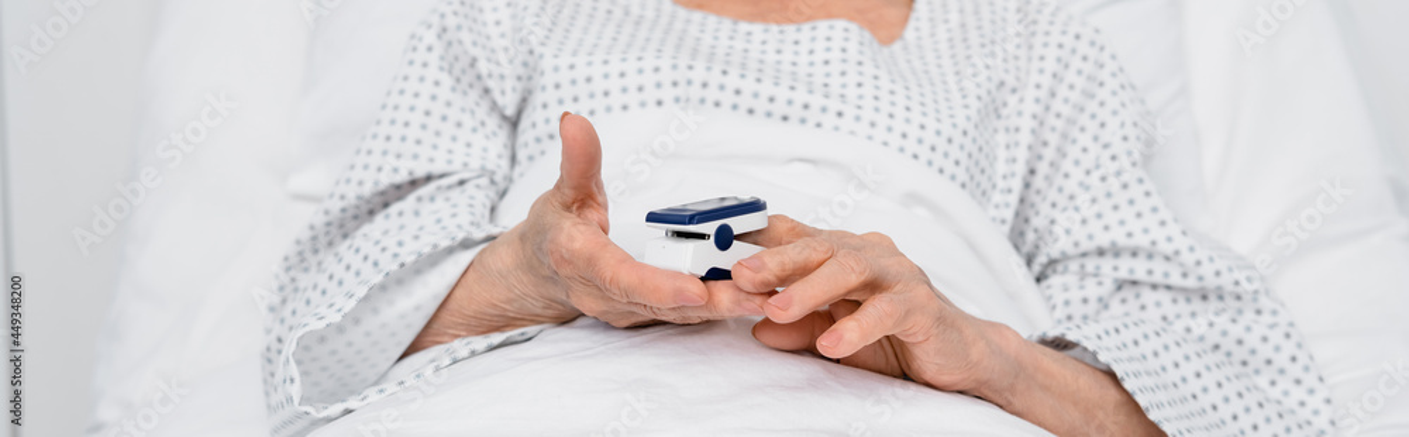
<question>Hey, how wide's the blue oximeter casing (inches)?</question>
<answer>1.4 inches</answer>
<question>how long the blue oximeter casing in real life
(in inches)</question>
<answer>2.3 inches</answer>
